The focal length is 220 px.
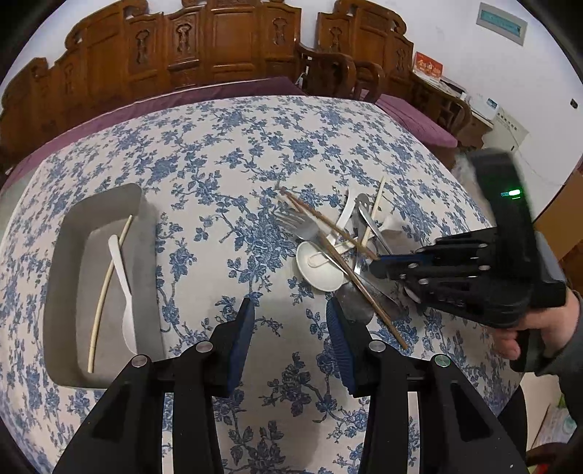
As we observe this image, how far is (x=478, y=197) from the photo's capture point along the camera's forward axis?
1238mm

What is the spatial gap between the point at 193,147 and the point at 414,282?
37.4 cm

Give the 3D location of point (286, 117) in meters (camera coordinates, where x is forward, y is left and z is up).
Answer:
(0.421, 0.011, 0.277)

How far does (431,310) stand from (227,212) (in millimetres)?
272

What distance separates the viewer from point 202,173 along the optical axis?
0.293m

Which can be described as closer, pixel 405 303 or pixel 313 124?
pixel 405 303

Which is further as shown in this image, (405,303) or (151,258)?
(405,303)

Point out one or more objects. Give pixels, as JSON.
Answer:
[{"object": "grey tray", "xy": [66, 255]}]

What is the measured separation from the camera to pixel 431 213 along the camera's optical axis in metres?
0.314

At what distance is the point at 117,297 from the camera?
17.9cm

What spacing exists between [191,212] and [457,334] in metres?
0.361

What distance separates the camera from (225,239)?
0.238m

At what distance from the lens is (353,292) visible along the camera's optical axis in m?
0.222

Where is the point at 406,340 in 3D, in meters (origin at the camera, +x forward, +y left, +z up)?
(0.198, -0.120, -0.096)

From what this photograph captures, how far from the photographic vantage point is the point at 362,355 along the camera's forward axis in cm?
7.5

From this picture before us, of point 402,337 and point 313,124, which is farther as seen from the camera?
point 313,124

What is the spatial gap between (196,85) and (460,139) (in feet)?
4.844

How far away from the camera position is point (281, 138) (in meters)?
0.366
